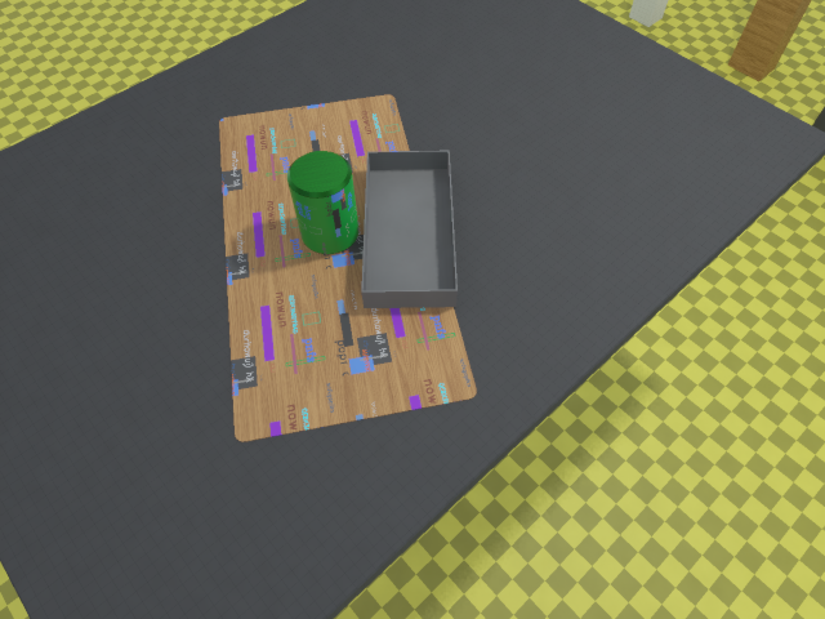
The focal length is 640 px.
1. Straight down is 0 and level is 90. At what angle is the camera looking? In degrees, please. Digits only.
33
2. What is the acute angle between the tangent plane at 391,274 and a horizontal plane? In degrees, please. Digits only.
0
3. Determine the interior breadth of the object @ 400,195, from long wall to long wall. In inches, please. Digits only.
4
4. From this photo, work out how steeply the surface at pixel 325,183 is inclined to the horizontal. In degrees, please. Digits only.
1
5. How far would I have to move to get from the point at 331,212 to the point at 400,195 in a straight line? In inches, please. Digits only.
6
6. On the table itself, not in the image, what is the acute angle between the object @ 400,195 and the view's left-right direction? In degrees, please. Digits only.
89
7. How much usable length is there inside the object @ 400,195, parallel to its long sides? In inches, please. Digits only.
9
